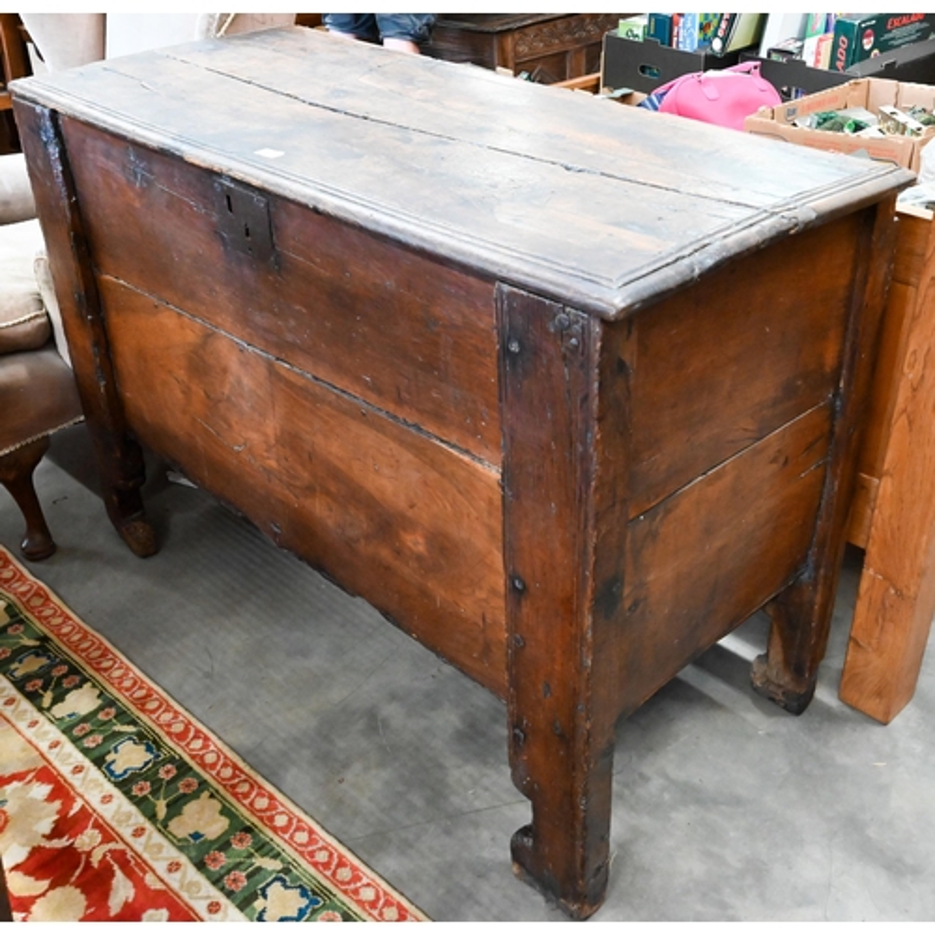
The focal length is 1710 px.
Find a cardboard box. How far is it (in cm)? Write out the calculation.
Position in the image: (653, 64)
Edges: (601, 64), (739, 58)
Apparent span = sqrt((739 - 601)**2 + (64 - 58)**2) = 138 px
Real span ~ 29.0 cm
Distance from the camera = focal length * real span / apparent span = 1710 * 29.0 / 138 = 359.3 cm
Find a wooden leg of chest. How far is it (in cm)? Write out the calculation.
Position in the image: (556, 599)
Edges: (545, 302), (573, 913)
Apparent span = sqrt((573 - 545)**2 + (913 - 302)**2) = 612 px
Real span ~ 72.0 cm
Distance from the camera = focal length * real span / apparent span = 1710 * 72.0 / 612 = 201.2 cm
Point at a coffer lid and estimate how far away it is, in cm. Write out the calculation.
Position in the image: (468, 161)
Edges: (12, 86), (894, 191)
Apparent span = sqrt((894 - 12)**2 + (191 - 86)**2) = 888 px
Real span ~ 111.7 cm
Distance from the camera = focal length * real span / apparent span = 1710 * 111.7 / 888 = 215.1 cm
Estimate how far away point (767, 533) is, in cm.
225.4
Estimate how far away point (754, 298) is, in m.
1.99
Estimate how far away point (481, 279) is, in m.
1.92
